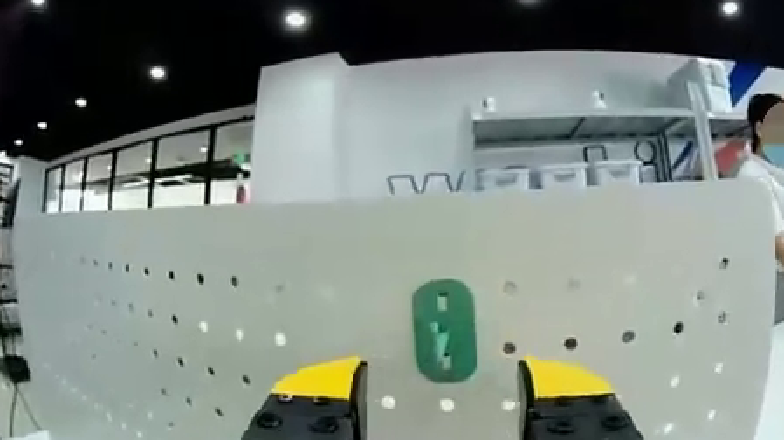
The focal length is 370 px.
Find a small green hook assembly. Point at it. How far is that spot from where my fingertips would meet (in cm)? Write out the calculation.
Where the fingertips would meet: at (472, 342), depth ~ 12.8 cm
Small green hook assembly: at (444, 330), depth ~ 14.3 cm
Ahead = object depth - fingertip depth = 14.3 - 12.8 = 1.5 cm
Right of the fingertips ~ -1.0 cm
Down from the fingertips ~ 0.1 cm
Straight-line distance = sqrt(ahead**2 + right**2 + down**2) = sqrt(1.5**2 + (-1.0)**2 + 0.1**2) = 1.8 cm
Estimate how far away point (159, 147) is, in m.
3.606
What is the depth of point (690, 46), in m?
2.654
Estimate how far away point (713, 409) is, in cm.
12.0
